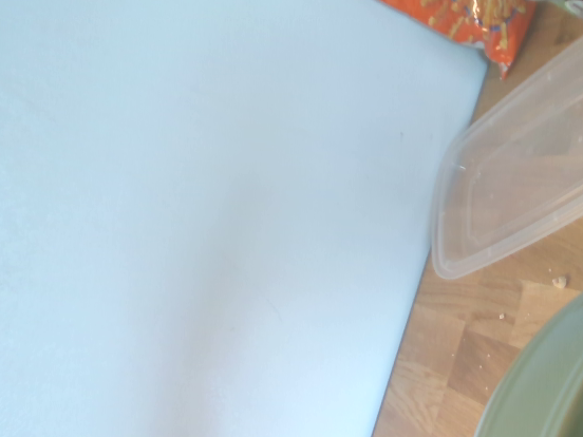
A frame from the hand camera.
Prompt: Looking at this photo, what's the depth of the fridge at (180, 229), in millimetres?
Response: 532

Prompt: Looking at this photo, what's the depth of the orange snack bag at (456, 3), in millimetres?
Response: 568

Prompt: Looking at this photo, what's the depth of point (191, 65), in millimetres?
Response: 533

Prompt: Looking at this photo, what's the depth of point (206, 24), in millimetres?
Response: 535

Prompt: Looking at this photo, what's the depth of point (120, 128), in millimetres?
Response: 516

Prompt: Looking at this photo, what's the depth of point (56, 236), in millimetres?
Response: 504

